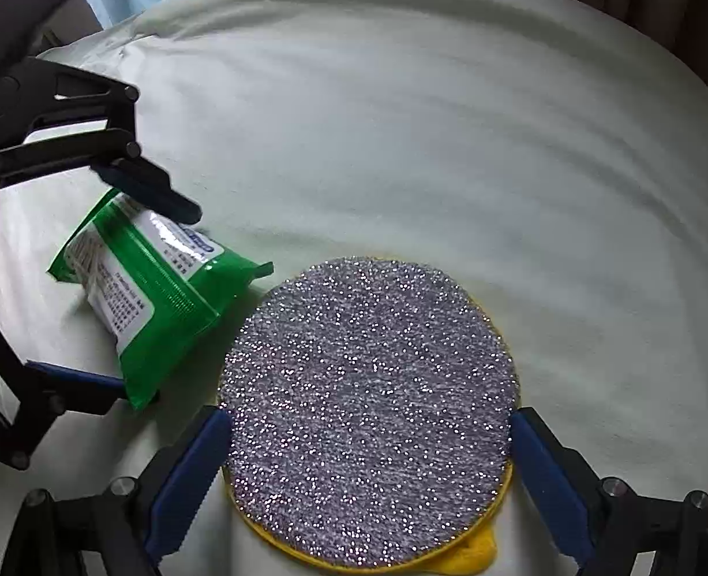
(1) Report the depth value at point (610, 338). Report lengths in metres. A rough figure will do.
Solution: The camera is 0.11 metres from point (610, 338).
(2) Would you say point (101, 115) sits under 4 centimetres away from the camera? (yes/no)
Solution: No.
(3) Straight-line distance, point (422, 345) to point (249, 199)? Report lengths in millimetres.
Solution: Close to 111 millimetres.
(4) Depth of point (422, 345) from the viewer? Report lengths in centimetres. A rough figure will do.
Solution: Estimated at 11 centimetres.
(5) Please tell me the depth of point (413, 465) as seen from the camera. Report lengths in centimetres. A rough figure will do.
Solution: Its depth is about 9 centimetres.
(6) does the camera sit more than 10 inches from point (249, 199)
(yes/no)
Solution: No.
